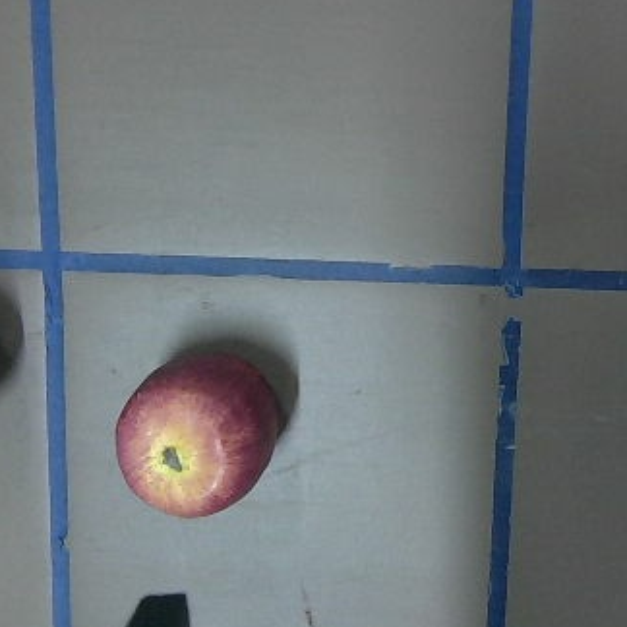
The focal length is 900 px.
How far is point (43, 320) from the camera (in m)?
0.477
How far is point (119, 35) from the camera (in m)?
0.450
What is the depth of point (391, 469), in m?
0.481
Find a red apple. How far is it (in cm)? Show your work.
Pixel: (200, 424)
Edge pixels: (150, 505), (244, 363)
Size in the image = sqrt((244 - 150)^2 + (505 - 363)^2) = 170 px
Physical size: about 8.0 cm
Distance = focal length * physical size / size in the image = 900 * 8.0 / 170 = 42.4 cm
